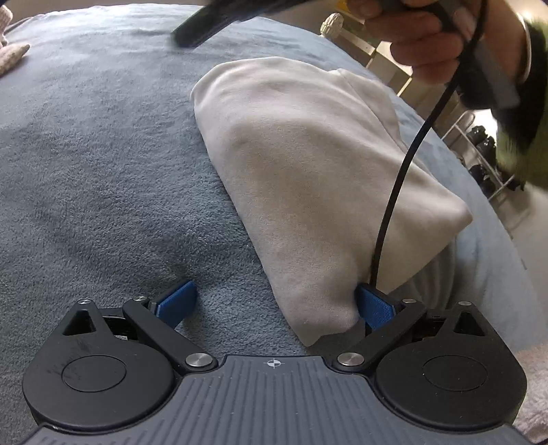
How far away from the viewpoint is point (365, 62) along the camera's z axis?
4.133 feet

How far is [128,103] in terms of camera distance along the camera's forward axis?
198mm

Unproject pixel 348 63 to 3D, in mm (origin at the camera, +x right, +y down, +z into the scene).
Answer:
(227, -506, 652)

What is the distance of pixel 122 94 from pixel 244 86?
5.24 inches

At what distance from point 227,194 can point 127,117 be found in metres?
0.123

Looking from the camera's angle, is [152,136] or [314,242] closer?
[314,242]

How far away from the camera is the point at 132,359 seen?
0.184 ft

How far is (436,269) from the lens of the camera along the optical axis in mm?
238

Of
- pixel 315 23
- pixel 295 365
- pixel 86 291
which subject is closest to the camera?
pixel 295 365

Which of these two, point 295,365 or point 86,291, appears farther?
point 86,291

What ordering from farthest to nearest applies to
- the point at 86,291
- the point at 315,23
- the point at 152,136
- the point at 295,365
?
the point at 315,23, the point at 152,136, the point at 86,291, the point at 295,365

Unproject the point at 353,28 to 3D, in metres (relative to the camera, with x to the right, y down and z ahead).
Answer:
(0.495, -1.240, 1.189)

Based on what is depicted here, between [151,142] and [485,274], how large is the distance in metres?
0.450

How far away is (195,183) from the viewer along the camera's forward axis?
6.93 inches

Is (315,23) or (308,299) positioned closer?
(308,299)

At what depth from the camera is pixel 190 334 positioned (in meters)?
0.122

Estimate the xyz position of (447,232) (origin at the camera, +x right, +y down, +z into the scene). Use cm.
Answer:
(12.5, 0.3, 15.6)

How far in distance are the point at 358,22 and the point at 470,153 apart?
1.080 metres

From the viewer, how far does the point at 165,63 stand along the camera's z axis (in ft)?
0.873

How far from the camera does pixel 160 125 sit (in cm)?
19.7

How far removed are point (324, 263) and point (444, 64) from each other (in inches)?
5.65

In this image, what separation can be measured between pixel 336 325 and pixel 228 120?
152 mm

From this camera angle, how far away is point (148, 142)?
181mm
